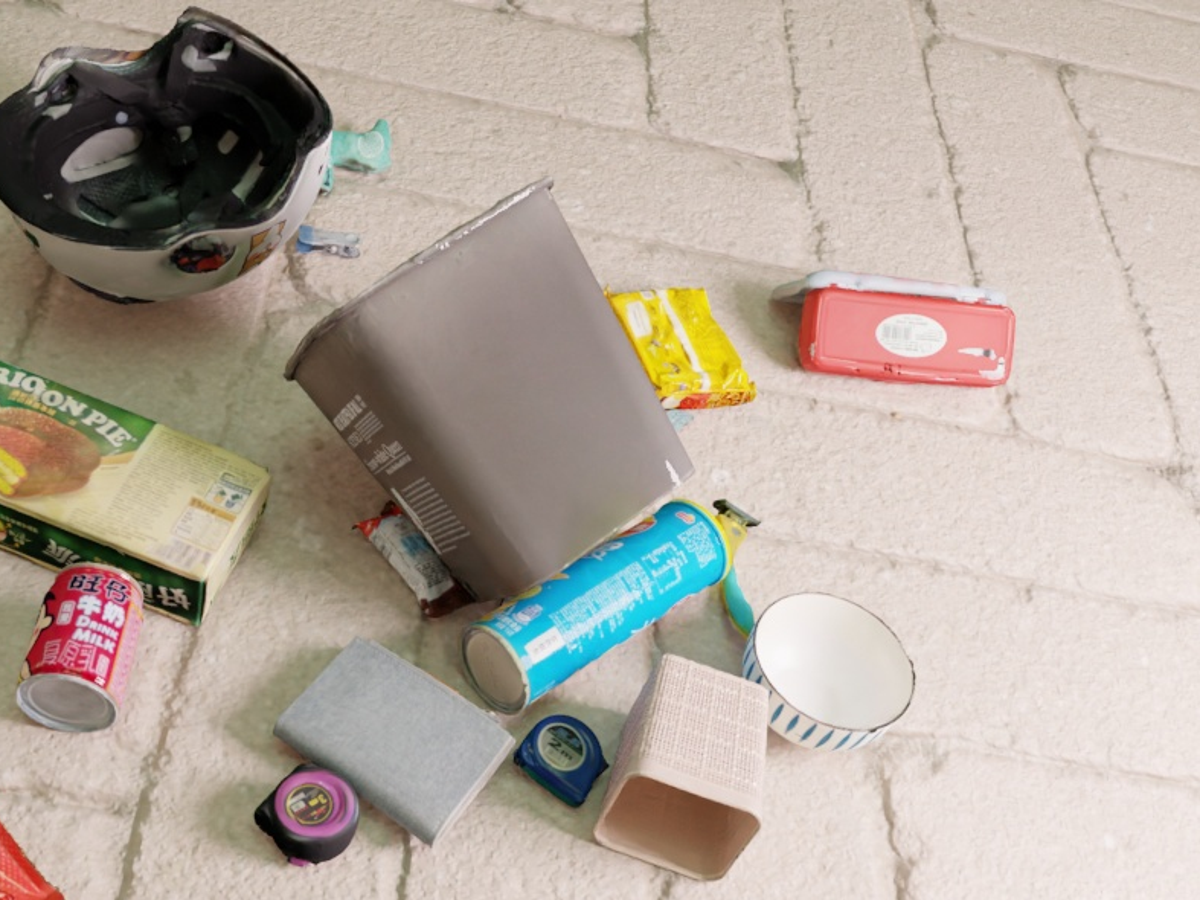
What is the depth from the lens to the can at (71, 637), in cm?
90.2
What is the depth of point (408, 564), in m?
1.006
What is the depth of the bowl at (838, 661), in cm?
98.9
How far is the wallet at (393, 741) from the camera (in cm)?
92.0
